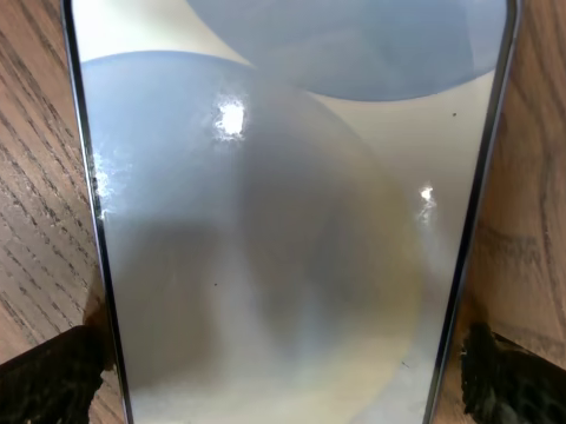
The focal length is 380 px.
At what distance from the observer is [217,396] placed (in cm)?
9.4

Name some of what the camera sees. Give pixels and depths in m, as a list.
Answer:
- phone (287, 212): 0.078 m

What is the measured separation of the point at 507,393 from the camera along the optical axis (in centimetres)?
8.0

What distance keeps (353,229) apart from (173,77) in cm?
4.5

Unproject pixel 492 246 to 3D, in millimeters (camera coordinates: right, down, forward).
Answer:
(47, 8, 86)

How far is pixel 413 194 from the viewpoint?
7.7 cm

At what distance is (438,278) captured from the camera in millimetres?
85

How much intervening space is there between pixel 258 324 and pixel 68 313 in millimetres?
49

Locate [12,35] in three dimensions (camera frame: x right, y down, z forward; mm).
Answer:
(-53, -34, 75)

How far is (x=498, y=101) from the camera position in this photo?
73mm

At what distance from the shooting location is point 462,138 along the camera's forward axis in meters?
0.073

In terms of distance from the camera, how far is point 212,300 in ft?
0.280

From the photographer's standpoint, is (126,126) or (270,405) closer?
(126,126)

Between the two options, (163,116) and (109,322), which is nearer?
(163,116)

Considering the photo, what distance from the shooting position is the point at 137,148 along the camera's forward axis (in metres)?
0.075

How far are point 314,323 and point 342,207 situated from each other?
0.092 feet

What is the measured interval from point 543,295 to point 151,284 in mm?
91
